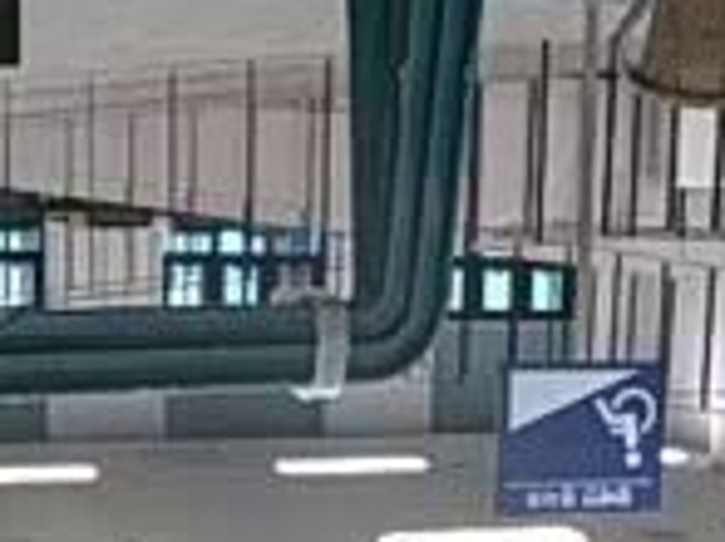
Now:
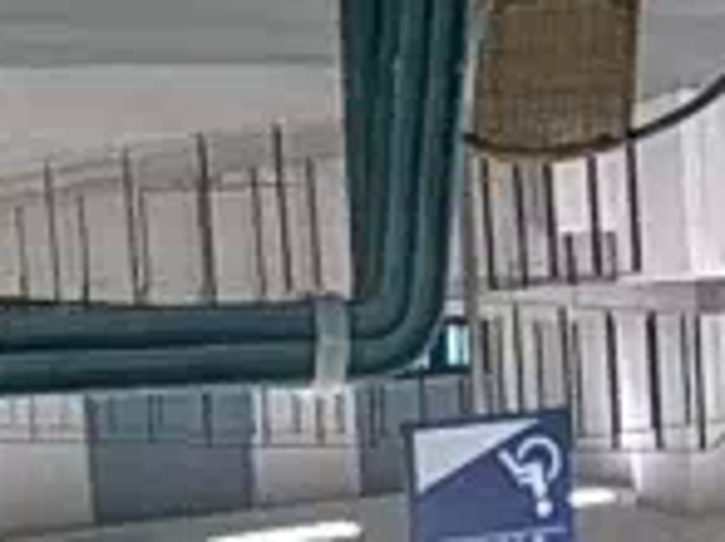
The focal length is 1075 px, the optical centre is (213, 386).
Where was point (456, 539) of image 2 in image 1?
[541, 482]
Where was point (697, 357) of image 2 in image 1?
out of view
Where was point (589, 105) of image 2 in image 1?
out of view
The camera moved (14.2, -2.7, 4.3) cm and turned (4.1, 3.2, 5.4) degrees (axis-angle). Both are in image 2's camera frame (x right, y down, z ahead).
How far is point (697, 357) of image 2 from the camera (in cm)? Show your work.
Match in image 1: out of view, so can't triangulate
Depth by eye ≈ 703.6 cm
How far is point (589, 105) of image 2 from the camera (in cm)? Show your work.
Match in image 1: out of view, so can't triangulate
Depth by eye ≈ 200.7 cm
